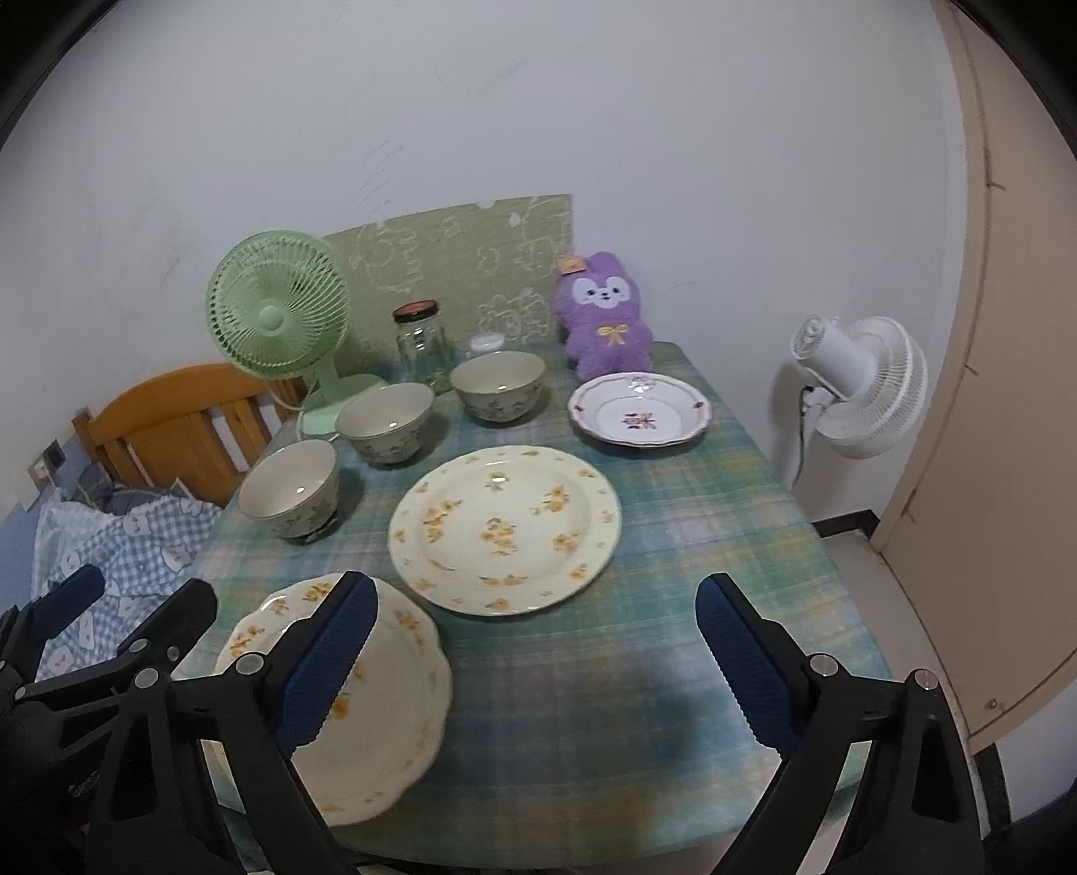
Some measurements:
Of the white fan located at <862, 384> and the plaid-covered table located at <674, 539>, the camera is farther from the white fan.
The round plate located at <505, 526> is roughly 0.207 m across.
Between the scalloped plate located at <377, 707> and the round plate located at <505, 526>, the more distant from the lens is the round plate.
